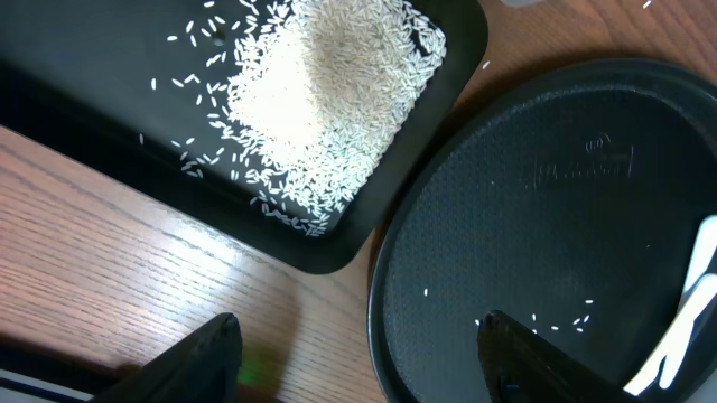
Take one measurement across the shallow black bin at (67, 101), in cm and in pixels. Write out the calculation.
Real size: about 22.0 cm
Edge pixels: (28, 137), (430, 137)
Apparent size = 430 - 28 = 402 px
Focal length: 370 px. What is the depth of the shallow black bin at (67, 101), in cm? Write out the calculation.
Distance = focal length * real size / apparent size = 370 * 22.0 / 402 = 20.2 cm
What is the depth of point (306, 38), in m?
0.22
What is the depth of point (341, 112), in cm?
23.9
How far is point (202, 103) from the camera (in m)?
0.23
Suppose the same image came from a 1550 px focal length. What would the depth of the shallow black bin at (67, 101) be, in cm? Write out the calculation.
Distance = focal length * real size / apparent size = 1550 * 22.0 / 402 = 84.8 cm
